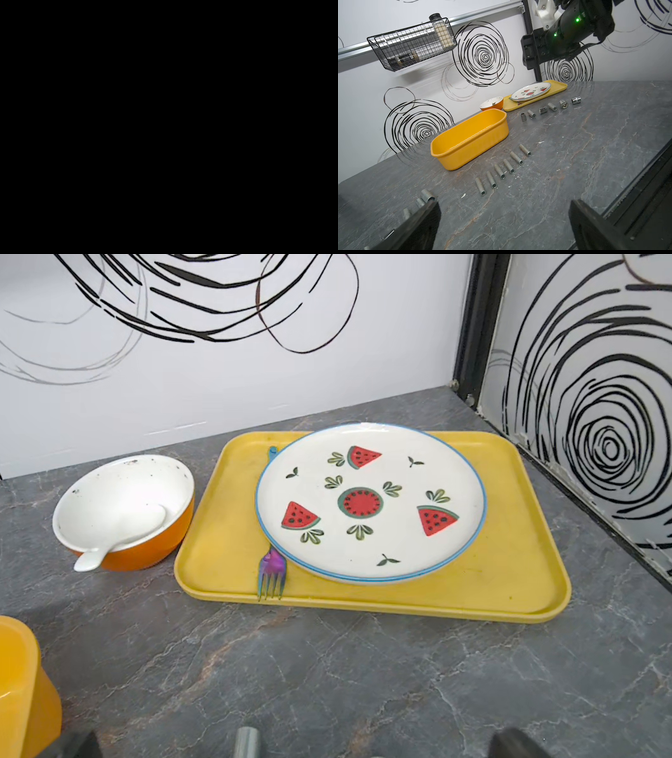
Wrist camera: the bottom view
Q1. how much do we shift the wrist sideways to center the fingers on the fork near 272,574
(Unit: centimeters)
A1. 1.9 to the left

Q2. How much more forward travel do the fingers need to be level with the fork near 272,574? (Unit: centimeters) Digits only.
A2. 23.1

